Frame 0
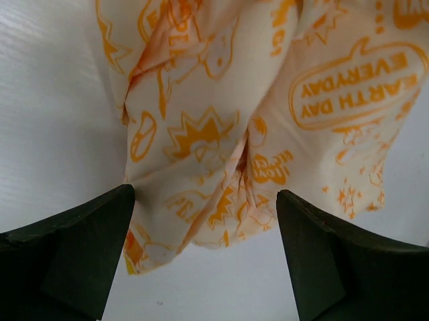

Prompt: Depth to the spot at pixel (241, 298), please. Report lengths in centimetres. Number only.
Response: 35.8

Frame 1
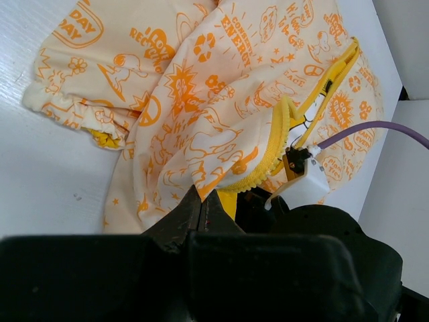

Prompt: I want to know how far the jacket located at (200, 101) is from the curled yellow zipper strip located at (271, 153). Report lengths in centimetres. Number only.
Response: 17.9

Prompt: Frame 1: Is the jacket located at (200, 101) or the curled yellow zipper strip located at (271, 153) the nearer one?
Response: curled yellow zipper strip

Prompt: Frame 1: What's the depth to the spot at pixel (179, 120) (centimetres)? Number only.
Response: 27.9

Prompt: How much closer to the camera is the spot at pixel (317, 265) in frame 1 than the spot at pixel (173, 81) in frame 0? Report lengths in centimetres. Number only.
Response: 10.4

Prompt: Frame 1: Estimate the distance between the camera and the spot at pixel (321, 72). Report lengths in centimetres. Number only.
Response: 40.7

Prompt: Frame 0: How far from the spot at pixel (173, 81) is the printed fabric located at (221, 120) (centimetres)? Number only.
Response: 3.3

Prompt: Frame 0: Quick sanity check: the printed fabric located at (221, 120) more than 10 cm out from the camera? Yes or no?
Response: yes

